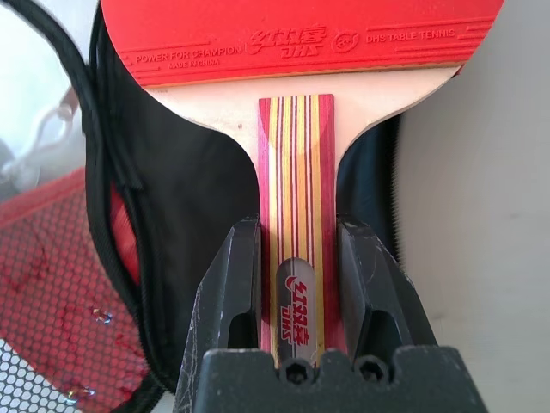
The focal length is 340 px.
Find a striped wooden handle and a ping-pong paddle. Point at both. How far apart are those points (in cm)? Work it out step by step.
Striped wooden handle: at (296, 174), depth ≈ 10.8 cm
Ping-pong paddle: at (176, 45), depth ≈ 11.3 cm
Gap in the image plane ≈ 5.9 cm
Depth gap = 11.3 − 10.8 = 0.5 cm
Total distance = √(gap in the image plane² + depth gap²) = √(5.9² + 0.5²) = 5.9 cm
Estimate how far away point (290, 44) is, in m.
0.109
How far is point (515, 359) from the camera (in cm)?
13.0
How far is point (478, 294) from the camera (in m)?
0.138
